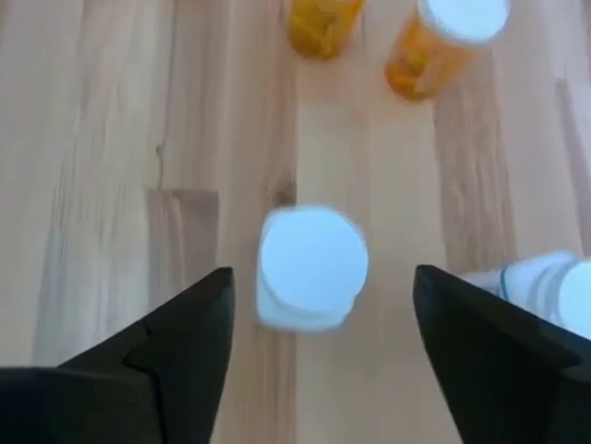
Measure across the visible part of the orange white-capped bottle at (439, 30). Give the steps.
True span ~ 3.9 cm
Endpoints: (410, 15), (479, 50)
Span in the image = sqrt((479 - 410)**2 + (50 - 15)**2) = 77 px
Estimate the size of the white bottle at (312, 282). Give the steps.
True span ~ 4.7 cm
Endpoints: (312, 206), (312, 330)
Span in the image = 330 - 206 = 124 px
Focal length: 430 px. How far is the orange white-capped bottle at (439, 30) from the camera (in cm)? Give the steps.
Distance = focal length * true span / span in the image = 430 * 3.9 / 77 = 21.8 cm
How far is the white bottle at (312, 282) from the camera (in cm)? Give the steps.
Distance = focal length * true span / span in the image = 430 * 4.7 / 124 = 16.3 cm
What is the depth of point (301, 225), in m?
0.152
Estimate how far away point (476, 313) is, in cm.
7.7
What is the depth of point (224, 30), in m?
0.268
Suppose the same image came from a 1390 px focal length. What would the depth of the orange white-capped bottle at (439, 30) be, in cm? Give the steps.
Distance = focal length * true span / span in the image = 1390 * 3.9 / 77 = 70.4 cm
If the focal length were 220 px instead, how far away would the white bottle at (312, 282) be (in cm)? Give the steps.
Distance = focal length * true span / span in the image = 220 * 4.7 / 124 = 8.3 cm
